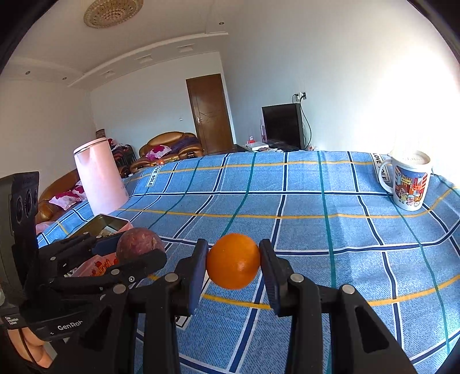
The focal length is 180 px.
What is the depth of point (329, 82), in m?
1.000
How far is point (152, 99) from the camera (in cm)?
347.2
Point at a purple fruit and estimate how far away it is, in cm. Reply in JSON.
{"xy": [138, 240], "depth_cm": 13.5}
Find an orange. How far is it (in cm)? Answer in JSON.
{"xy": [233, 259], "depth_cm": 10.2}
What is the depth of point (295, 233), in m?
0.237
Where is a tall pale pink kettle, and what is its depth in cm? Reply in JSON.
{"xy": [104, 187], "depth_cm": 40.7}
